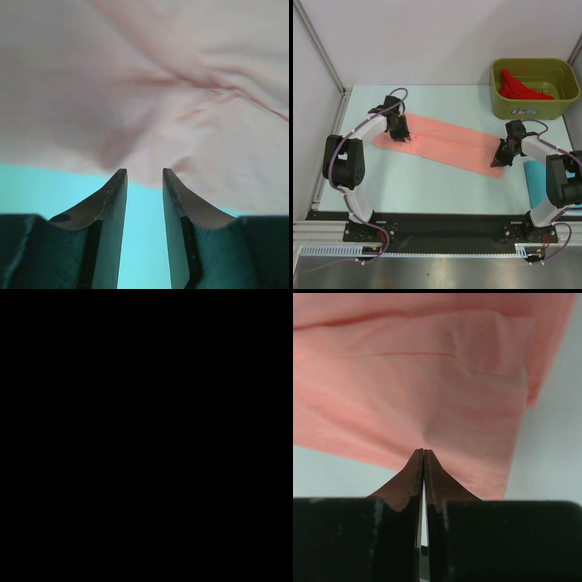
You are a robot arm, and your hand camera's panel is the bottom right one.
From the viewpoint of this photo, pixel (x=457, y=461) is 15.9 cm away.
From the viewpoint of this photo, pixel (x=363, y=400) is 14.7 cm away.
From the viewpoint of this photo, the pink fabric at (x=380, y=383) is 13.4 cm away.
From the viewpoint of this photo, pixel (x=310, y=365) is 14.3 cm away.
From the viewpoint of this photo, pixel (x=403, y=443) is 16.3 cm away.
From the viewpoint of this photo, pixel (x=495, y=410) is 12.3 cm away.
